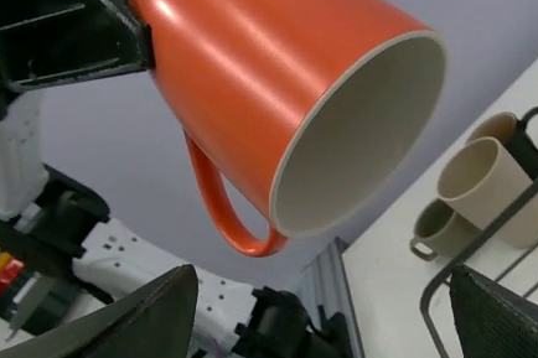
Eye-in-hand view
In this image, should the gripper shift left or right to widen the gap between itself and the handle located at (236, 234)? Right.
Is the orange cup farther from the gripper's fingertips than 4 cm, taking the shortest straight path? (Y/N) Y.
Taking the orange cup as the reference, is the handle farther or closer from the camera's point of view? Farther.
